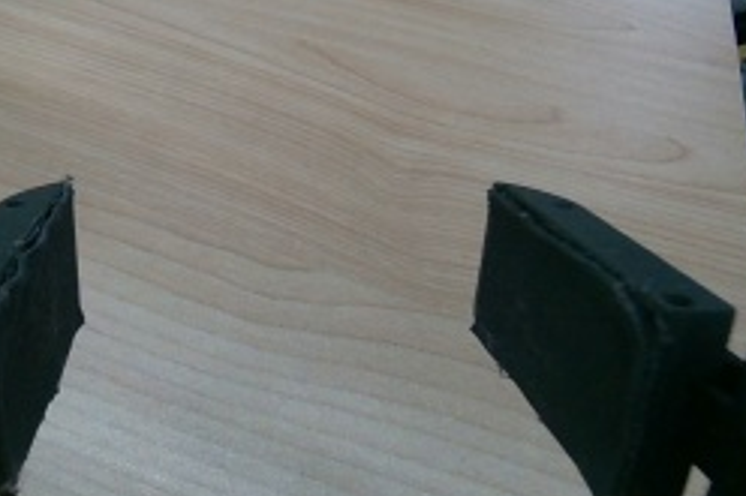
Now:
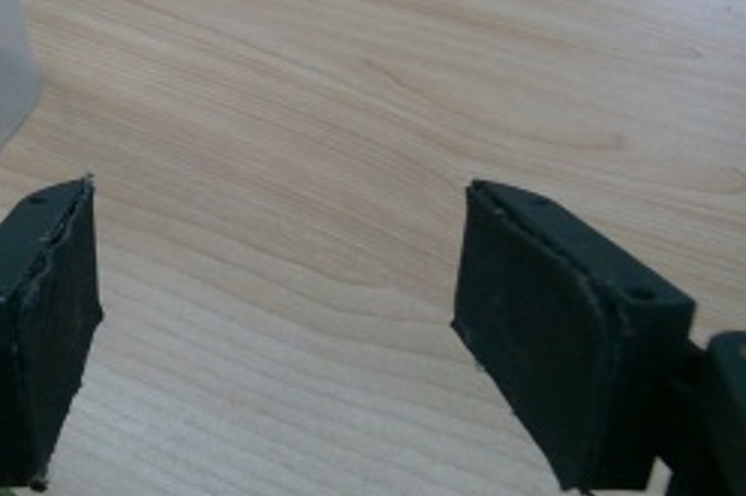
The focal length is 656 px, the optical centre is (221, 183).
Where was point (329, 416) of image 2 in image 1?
[263, 409]
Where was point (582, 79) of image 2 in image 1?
[517, 54]
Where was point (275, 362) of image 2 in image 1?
[205, 355]
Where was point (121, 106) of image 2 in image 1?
[43, 95]
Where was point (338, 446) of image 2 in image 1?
[273, 441]
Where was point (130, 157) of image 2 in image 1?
[52, 148]
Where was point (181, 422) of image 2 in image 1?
[105, 424]
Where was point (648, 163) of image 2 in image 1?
[585, 135]
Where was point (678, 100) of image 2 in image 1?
[612, 72]
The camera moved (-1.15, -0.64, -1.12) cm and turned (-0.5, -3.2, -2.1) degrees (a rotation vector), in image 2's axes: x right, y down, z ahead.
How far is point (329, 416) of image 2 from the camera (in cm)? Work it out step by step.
In image 1: (263, 409)
Lens distortion: small
Corrected for the turn = (263, 409) rotated by (0.5, 3.2, 2.1) degrees = (292, 406)
Parallax in x = 292 - 329 = -37 px
Pixels from centre = 292 - 221 = 71 px
Depth = (focal length * move right - pixels from centre * move ahead) / parallax = (656 * (-1.15) - 71 * (-1.12)) / (-37) = (-754.4 - (-79.52)) / (-37) = -674.88 / (-37) = 18.2 cm
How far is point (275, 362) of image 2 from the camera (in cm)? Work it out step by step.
In image 1: (205, 355)
Lens distortion: small
Corrected for the turn = (205, 355) rotated by (0.5, 3.2, 2.1) degrees = (235, 349)
Parallax in x = 235 - 275 = -40 px
Pixels from centre = 235 - 221 = 14 px
Depth = (focal length * move right - pixels from centre * move ahead) / parallax = (656 * (-1.15) - 14 * (-1.12)) / (-40) = (-754.4 - (-15.68)) / (-40) = -738.72 / (-40) = 18.5 cm
